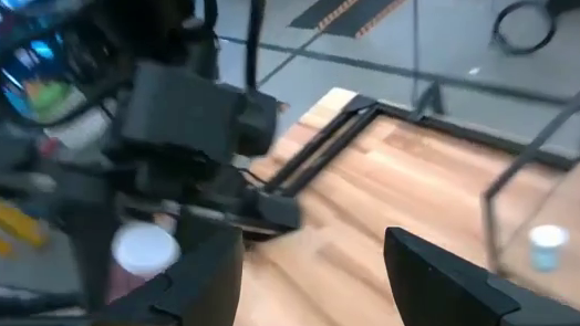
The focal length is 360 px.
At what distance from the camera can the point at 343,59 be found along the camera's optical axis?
246.7 cm

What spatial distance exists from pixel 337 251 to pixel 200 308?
1.823 feet

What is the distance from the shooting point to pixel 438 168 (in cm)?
63.0

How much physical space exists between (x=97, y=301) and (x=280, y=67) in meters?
2.67

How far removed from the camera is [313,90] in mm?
2356

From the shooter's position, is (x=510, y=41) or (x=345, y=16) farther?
(x=345, y=16)

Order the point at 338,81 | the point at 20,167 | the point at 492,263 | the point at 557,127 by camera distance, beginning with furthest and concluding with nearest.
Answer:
the point at 338,81 → the point at 492,263 → the point at 557,127 → the point at 20,167

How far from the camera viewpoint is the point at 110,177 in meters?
0.18

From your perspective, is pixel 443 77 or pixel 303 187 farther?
pixel 443 77

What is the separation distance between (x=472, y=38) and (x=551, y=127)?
6.659ft

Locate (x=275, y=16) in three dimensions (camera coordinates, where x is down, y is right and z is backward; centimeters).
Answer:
(-133.7, -13.8, -331.8)

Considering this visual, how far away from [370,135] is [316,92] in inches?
63.84

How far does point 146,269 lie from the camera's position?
0.17 m

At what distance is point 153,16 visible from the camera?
0.19 m

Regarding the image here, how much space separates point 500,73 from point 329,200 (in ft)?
5.36

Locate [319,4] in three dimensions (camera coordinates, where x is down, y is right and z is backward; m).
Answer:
(-1.341, 0.247, -3.106)

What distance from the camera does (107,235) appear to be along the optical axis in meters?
0.17

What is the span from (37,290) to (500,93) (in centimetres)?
200.0

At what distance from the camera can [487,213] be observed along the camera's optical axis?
1.236ft

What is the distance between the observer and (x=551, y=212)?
0.46 m

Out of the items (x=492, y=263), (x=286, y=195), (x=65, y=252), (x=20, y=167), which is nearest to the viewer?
(x=20, y=167)

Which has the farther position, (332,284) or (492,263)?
(332,284)

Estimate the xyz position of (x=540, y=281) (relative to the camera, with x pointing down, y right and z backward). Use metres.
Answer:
(0.137, 0.289, -0.409)
